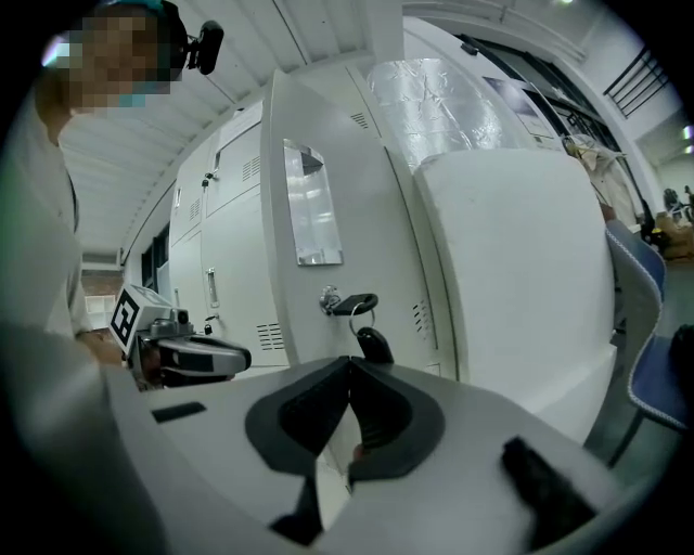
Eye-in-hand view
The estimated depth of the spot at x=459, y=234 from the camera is 22.3 cm.
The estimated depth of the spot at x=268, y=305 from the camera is 34.4 cm.
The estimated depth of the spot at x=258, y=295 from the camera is 35.0 cm.
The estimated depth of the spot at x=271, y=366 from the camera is 34.6 cm.
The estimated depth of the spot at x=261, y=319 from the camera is 34.7 cm.
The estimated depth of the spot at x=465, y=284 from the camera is 22.2 cm.
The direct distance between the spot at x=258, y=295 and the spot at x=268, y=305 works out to 3.5 cm.
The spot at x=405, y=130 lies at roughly 31.5 cm from the camera.
